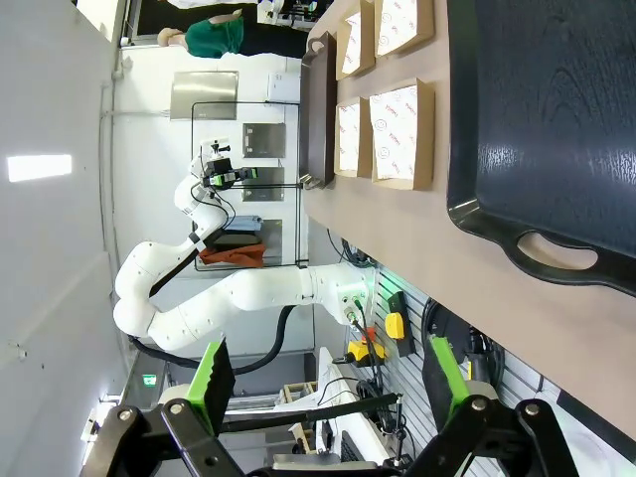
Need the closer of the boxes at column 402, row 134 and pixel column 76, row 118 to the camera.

Should be the boxes at column 402, row 134.

